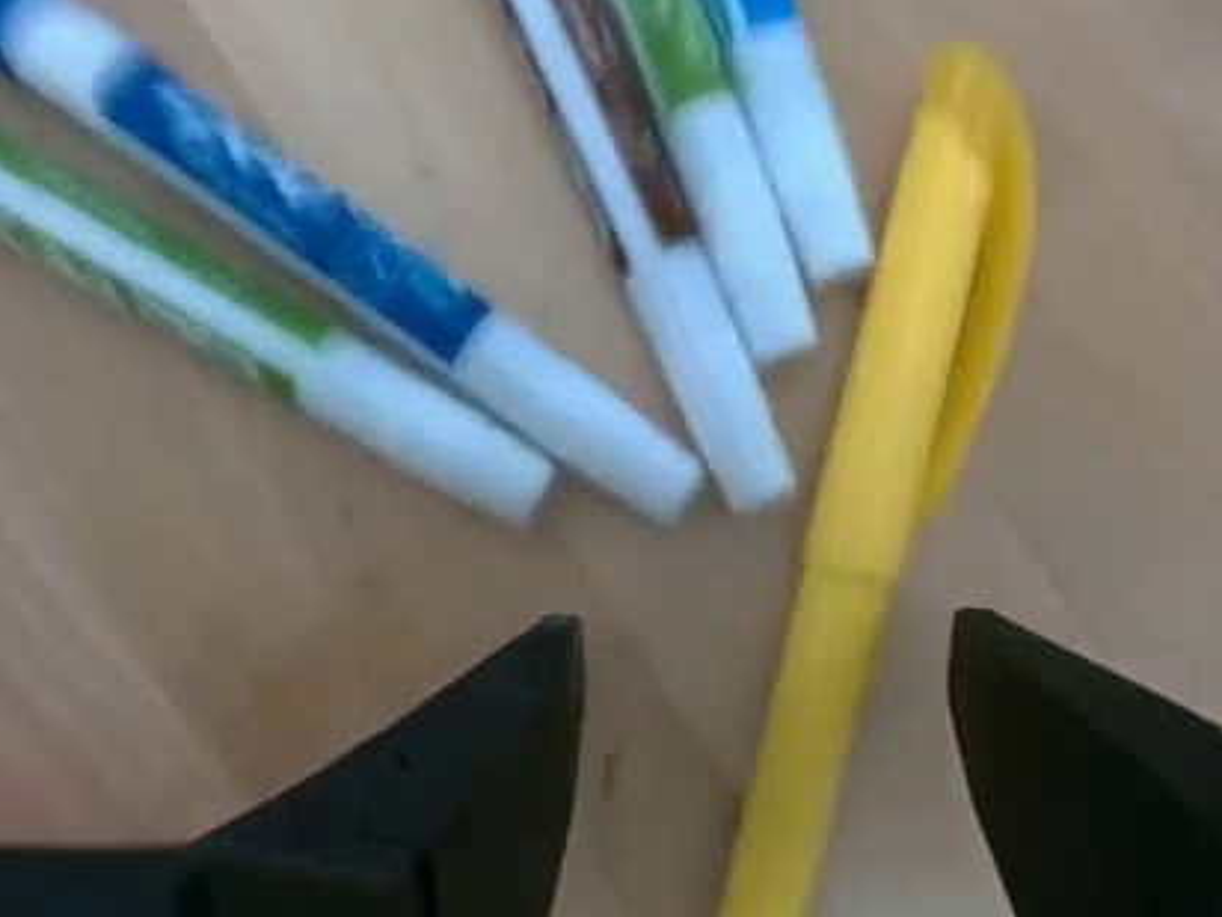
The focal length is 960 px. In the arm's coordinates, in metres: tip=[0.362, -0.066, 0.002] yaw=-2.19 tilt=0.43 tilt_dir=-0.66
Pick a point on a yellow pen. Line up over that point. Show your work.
Yellow pen: at (855, 589)
Spot straight below the gripper: (758, 645)
Offset right in the picture ≈ 0.010 m
Offset up in the picture ≈ 0.006 m
Picture right, in the arm's axes = (cos(yaw), sin(yaw)) = (cos(-2.19), sin(-2.19)) = (-0.580, -0.814)
Picture up, in the arm's axes = (-sin(yaw), cos(yaw)) = (0.814, -0.580)
Move = offset right · picture right + offset up · picture up = 0.010 · (-0.580, -0.814) + 0.006 · (0.814, -0.580) = (-0.001, -0.012) m
New position = tip + move = (0.362, -0.066) + (-0.001, -0.012) = (0.361, -0.078) m
Length of the move = √((-0.001)² + (-0.012)²) = 0.012 m
Lined up before moving (within 0.02 m)? 0.012 < 0.02, so yes
